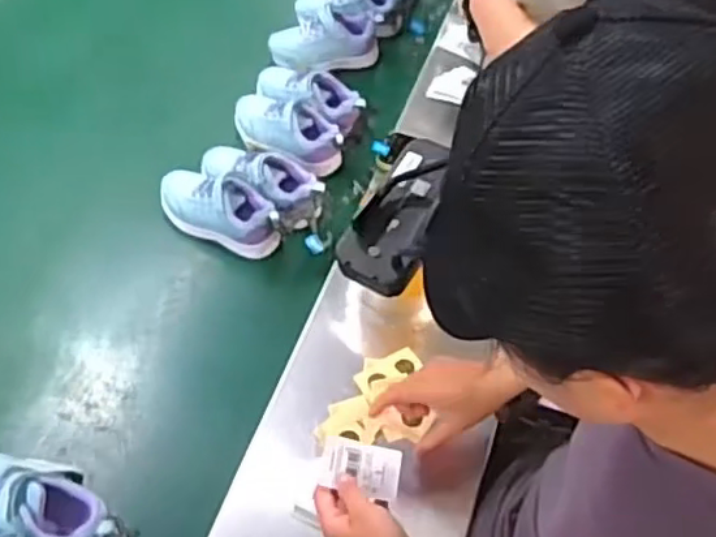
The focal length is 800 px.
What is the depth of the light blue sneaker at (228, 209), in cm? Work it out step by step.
Edge pixels: (160, 185), (282, 235)
Actual size across the view ~ 16.7 cm
Size in the image = sqrt((282 - 160)**2 + (235 - 185)**2) = 132 px
Distance = focal length * actual size / size in the image = 800 * 16.7 / 132 = 101.2 cm
